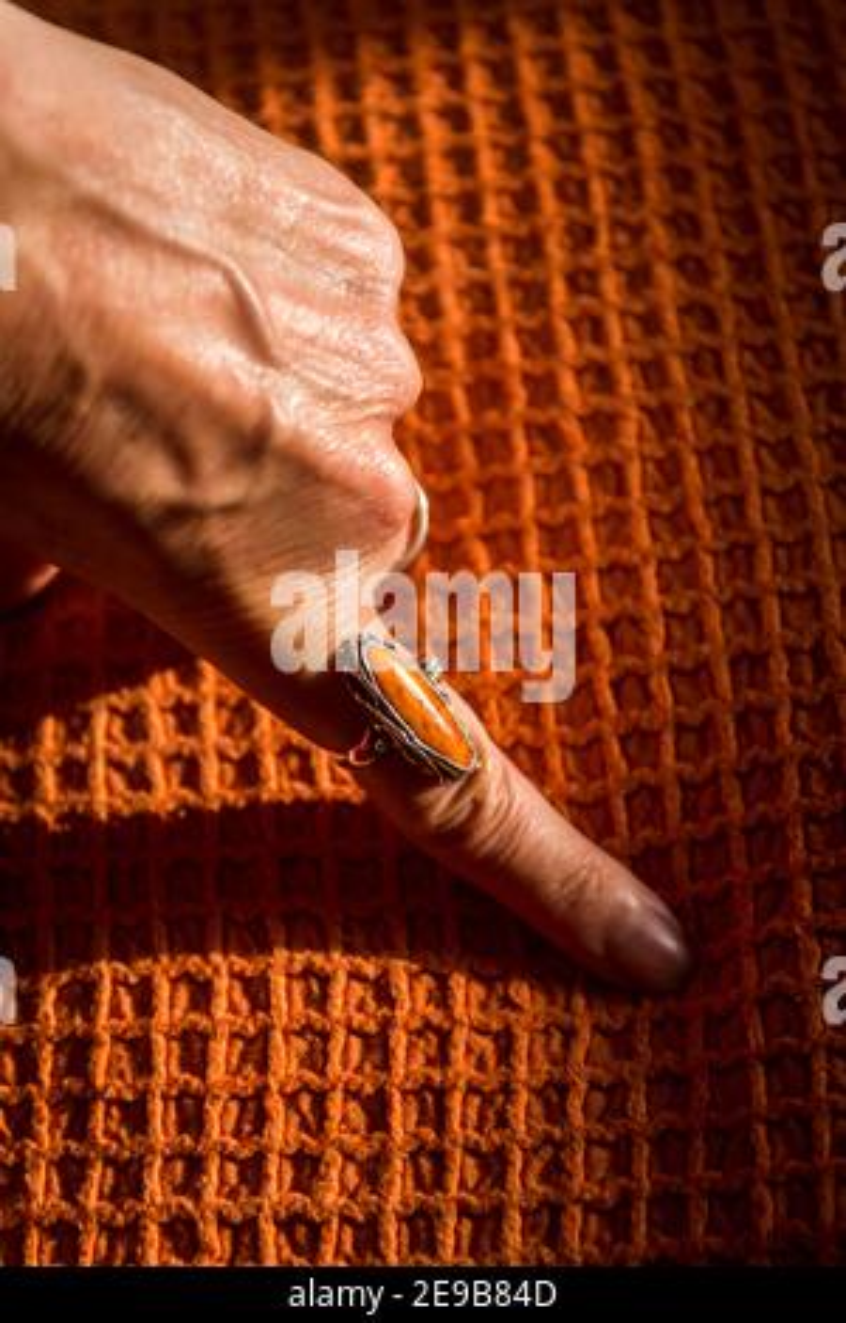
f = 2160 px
the orange gemstone est. width = 0.7 cm
Euclidean the orange gemstone located at column 421, row 706–the ring band setting located at column 404, row 709 = 0.4 cm
